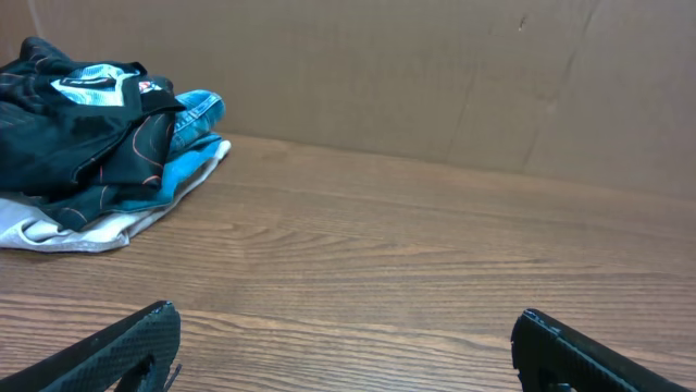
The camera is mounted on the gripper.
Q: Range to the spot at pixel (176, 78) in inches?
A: 22.3
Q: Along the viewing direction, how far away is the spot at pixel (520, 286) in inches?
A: 14.9
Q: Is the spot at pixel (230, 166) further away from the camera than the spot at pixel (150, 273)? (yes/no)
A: yes
